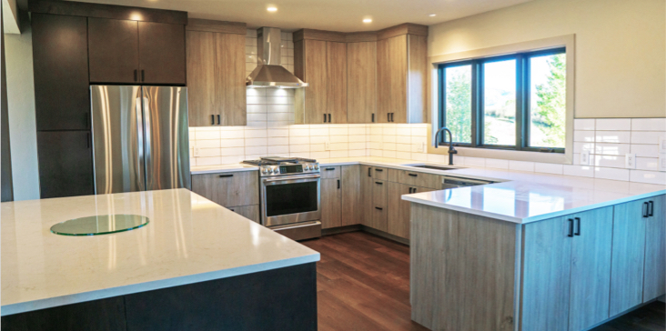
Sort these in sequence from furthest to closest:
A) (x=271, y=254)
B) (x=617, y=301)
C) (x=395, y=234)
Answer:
(x=395, y=234) > (x=617, y=301) > (x=271, y=254)

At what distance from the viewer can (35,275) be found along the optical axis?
145 centimetres

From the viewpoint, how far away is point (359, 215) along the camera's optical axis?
5660 mm

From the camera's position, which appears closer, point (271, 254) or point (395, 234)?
point (271, 254)

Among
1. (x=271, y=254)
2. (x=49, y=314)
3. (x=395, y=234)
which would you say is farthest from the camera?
(x=395, y=234)

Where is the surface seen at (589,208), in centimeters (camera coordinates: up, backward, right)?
(-25, -272, 146)

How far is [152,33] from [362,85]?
2.44 m

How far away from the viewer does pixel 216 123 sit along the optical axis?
506 cm

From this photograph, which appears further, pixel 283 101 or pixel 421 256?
pixel 283 101

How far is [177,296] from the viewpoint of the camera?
58.4 inches

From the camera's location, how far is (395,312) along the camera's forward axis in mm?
3297

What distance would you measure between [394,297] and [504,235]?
133 cm

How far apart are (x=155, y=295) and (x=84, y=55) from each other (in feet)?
11.7

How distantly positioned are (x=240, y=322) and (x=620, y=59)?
350 centimetres

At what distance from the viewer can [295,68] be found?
18.9ft

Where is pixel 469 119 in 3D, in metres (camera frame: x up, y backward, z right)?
(0.49, -5.10, 1.47)

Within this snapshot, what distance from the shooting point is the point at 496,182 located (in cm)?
399

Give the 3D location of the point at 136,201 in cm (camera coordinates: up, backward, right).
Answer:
(-21, -283, -117)

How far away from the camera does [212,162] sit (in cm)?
537

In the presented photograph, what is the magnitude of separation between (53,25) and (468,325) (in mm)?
4119

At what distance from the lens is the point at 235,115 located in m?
5.17

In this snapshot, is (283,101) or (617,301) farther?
(283,101)

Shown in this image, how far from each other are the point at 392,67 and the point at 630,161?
8.77ft
